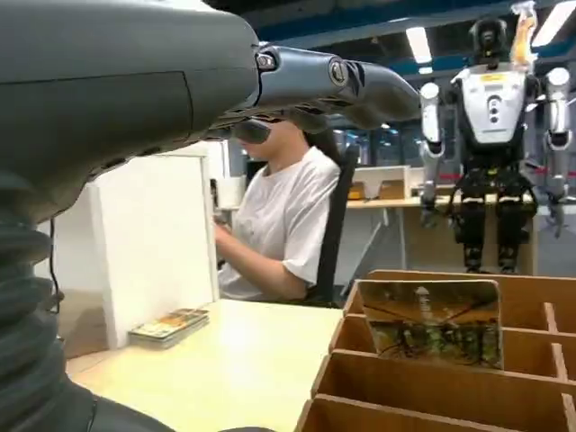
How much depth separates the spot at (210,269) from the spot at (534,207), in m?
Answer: Looks like 1.214 m.
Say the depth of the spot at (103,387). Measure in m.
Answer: Its depth is about 0.407 m.
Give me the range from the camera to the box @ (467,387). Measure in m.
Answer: Its depth is about 0.159 m.
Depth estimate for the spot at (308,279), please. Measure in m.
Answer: Roughly 0.748 m from the viewpoint.
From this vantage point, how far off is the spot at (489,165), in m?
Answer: That's 1.937 m.
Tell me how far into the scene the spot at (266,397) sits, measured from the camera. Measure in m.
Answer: The spot at (266,397) sits about 0.376 m away.
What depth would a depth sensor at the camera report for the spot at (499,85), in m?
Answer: Somewhere near 1.778 m.
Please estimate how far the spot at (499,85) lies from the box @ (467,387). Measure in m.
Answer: My estimate is 1.982 m.
